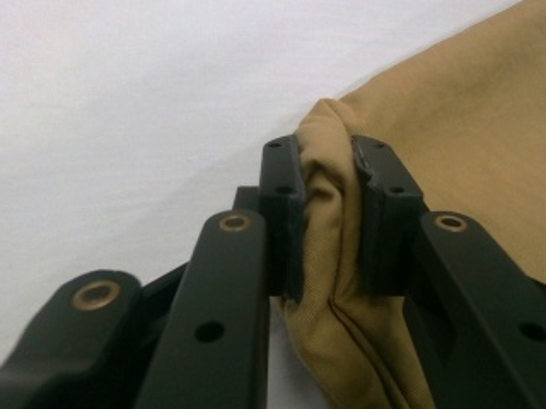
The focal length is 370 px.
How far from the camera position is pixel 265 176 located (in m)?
0.088

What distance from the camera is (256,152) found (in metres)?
0.119

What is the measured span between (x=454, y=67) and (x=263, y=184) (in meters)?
0.083

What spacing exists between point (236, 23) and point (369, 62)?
0.054 meters

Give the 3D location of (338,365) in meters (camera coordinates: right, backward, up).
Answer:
(0.015, -0.085, -0.037)

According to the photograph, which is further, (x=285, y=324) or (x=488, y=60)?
(x=488, y=60)

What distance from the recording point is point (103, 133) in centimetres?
11.8

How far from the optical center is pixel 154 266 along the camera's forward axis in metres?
0.101

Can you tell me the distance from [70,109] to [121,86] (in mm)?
18

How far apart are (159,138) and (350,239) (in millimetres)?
68

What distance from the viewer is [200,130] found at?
0.121m

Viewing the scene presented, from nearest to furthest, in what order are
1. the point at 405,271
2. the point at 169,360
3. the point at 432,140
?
1. the point at 169,360
2. the point at 405,271
3. the point at 432,140

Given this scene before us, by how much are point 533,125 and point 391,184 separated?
7.9 centimetres

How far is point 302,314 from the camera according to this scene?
0.286 feet

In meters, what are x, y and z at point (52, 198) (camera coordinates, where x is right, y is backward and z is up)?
(-0.062, -0.108, 0.002)

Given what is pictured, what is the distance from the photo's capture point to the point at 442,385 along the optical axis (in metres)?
0.066

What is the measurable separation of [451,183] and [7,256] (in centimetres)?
12.6

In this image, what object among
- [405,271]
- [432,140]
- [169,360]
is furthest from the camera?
[432,140]

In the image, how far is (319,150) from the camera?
0.098 meters

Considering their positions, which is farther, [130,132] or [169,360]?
[130,132]

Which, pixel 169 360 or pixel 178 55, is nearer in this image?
pixel 169 360

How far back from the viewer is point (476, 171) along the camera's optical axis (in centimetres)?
11.3

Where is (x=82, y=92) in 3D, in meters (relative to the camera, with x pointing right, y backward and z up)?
(-0.062, -0.125, 0.037)
